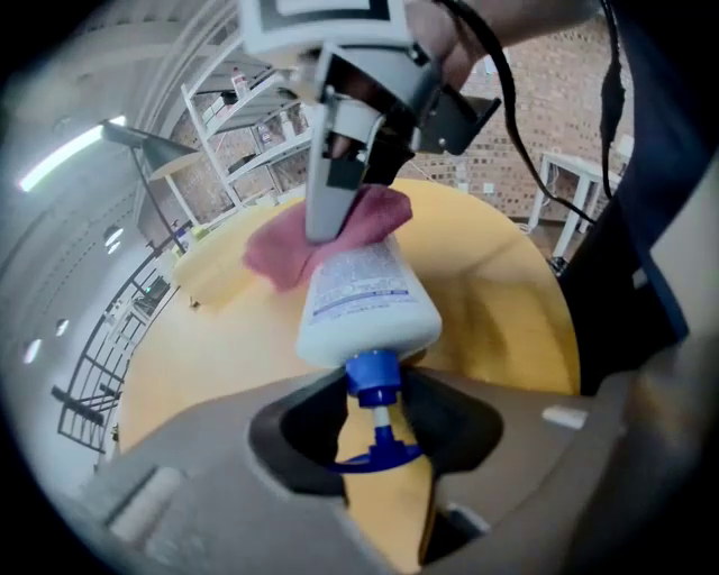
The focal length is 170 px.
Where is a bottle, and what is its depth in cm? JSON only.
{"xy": [367, 302], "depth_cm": 10.6}
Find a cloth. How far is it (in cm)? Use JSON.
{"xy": [281, 254], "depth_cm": 12.8}
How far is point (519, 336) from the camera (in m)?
0.102
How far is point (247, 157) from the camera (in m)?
0.915
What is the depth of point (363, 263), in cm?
12.9
